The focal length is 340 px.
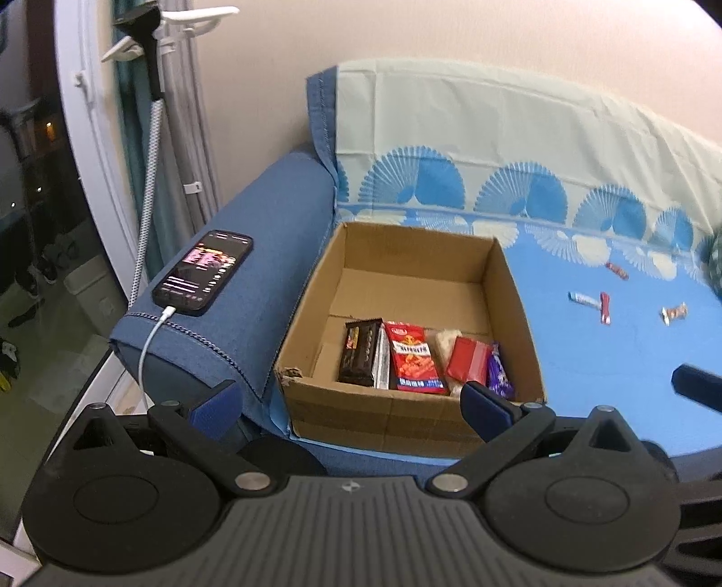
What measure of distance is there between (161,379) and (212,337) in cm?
8.1

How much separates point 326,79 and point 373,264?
0.503 m

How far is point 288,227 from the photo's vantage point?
0.551 metres

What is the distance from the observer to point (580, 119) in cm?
63.3

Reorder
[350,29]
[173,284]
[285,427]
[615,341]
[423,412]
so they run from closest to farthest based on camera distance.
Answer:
1. [423,412]
2. [173,284]
3. [285,427]
4. [615,341]
5. [350,29]

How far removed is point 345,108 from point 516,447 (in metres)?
0.837

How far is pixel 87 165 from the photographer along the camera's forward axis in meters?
0.739

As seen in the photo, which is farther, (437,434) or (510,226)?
(510,226)

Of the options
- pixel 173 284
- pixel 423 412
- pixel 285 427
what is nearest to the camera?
pixel 423 412

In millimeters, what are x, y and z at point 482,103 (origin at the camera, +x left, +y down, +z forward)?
(-314, -486, 674)

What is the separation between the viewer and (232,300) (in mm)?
386

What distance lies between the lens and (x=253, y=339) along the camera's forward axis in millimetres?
386

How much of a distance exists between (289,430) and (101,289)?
112.4 centimetres

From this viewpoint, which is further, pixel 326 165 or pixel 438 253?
pixel 326 165

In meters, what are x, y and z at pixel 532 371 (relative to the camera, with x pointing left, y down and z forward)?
(-0.201, 0.078, 0.335)

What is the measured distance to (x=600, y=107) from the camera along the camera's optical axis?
23.65 inches

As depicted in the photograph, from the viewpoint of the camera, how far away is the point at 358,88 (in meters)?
0.703

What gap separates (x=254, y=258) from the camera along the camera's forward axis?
44.9 cm

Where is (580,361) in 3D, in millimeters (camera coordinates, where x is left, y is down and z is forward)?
(-392, 103, 480)

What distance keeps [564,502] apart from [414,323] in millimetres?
487

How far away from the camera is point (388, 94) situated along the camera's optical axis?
0.700m

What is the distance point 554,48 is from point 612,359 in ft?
2.792

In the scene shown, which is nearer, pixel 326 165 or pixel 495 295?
pixel 495 295
